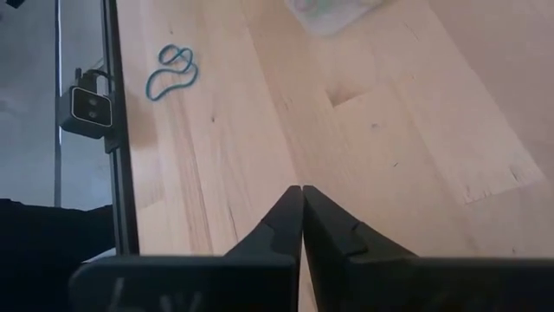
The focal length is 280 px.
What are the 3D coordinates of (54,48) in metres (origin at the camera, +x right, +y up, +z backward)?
(-1.877, 0.903, -2.360)

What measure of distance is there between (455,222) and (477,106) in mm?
76

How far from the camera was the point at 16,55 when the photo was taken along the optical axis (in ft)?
8.800

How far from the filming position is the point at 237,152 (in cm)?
25.5

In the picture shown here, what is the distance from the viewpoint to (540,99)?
0.165 meters

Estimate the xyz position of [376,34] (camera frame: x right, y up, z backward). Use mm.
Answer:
(79, 96, -222)

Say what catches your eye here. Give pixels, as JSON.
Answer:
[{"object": "teal band", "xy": [171, 71]}]

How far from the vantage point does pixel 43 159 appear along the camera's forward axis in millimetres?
1990

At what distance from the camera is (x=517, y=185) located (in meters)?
0.161

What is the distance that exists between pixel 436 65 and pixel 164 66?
285mm

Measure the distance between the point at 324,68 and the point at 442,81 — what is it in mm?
89

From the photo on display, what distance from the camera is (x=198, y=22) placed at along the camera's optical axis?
32.3 centimetres

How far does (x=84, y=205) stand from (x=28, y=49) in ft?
6.527

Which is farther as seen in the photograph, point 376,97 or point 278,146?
point 278,146

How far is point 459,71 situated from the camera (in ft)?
0.618

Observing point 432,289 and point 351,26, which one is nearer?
point 432,289

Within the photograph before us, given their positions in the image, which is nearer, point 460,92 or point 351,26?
point 460,92

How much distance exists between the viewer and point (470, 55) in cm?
18.8
